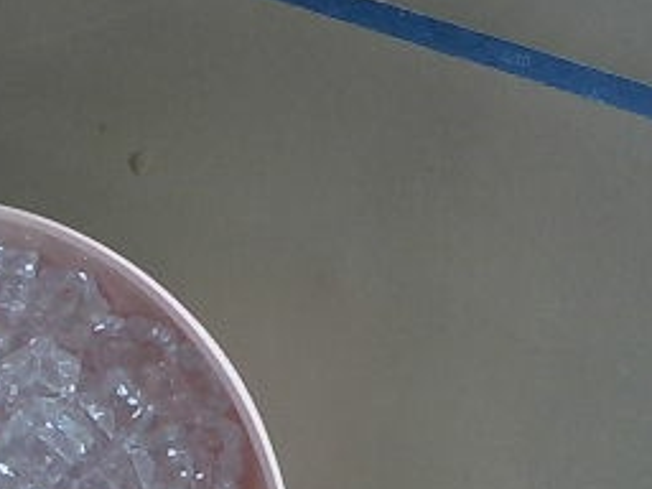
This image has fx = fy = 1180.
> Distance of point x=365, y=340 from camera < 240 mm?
No
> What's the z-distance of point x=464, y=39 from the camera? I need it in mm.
390
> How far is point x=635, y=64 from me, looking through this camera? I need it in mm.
384
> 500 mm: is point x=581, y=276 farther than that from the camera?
No
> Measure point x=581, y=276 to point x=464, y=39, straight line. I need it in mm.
87
